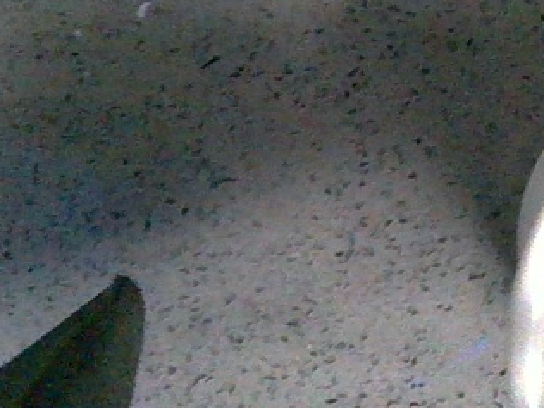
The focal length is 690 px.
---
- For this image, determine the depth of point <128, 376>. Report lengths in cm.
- Around 10.1cm.
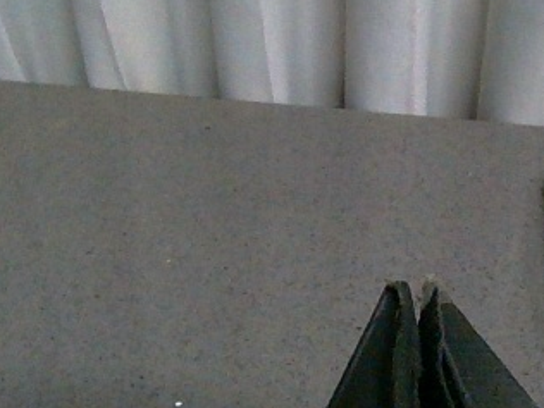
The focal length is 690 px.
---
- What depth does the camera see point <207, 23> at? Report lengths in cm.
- Approximately 67.3cm.
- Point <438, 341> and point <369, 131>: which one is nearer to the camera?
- Going with point <438, 341>.
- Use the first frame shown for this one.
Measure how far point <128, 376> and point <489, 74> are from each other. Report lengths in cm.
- That's roughly 10.7cm.
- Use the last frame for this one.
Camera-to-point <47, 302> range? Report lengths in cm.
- That's 46.6cm.
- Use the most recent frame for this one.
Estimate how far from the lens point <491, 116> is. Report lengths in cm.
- Around 64.1cm.
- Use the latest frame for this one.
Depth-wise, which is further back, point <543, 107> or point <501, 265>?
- Point <543, 107> is the more distant one.
